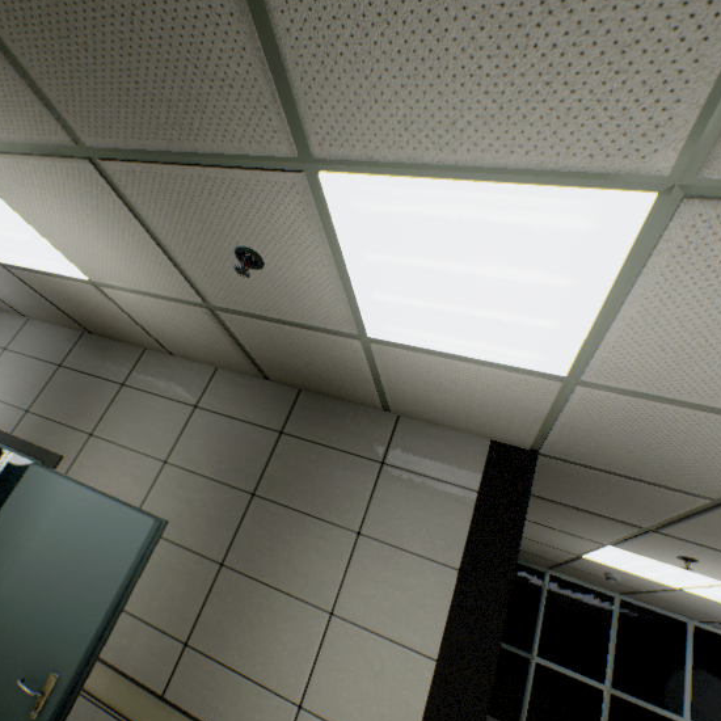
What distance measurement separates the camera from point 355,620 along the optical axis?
241cm

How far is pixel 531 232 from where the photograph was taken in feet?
4.25

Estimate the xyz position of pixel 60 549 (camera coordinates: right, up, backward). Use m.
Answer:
(-2.08, -1.32, -2.80)

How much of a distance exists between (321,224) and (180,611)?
2.58 metres

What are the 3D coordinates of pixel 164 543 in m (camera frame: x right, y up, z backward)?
(-1.38, -1.29, -2.86)

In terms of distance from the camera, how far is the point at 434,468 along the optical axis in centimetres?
279

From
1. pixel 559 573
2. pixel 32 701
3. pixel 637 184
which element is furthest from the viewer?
pixel 559 573

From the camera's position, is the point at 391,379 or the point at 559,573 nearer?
the point at 391,379

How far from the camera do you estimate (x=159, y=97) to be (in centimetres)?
134

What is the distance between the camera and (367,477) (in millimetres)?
2837

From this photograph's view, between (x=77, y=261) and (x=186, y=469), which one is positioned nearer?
(x=77, y=261)

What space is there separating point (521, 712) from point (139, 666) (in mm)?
5814

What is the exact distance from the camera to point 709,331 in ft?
4.53

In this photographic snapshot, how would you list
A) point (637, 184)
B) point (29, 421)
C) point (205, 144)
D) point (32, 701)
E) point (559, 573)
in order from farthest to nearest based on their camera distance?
point (559, 573) → point (29, 421) → point (32, 701) → point (205, 144) → point (637, 184)

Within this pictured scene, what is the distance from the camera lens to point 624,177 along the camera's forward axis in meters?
1.08

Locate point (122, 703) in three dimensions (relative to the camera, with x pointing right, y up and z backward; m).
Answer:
(-1.42, -2.04, -2.36)

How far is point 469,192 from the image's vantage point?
1.25 m

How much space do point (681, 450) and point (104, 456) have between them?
152 inches

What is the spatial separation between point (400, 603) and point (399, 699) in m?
0.46

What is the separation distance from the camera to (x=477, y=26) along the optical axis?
2.99 ft

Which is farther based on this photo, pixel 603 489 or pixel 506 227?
pixel 603 489

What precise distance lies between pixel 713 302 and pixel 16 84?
2415 mm

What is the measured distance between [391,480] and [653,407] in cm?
155
